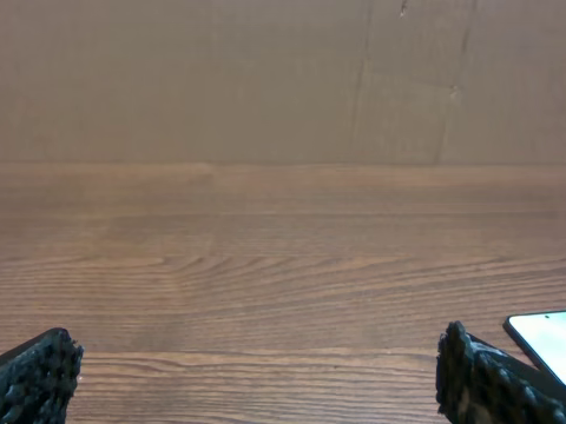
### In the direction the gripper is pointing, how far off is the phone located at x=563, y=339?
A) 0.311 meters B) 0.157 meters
B

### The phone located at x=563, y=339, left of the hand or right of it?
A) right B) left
A

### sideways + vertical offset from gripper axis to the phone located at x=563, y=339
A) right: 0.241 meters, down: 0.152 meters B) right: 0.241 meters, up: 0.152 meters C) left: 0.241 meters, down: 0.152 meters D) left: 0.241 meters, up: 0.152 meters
A

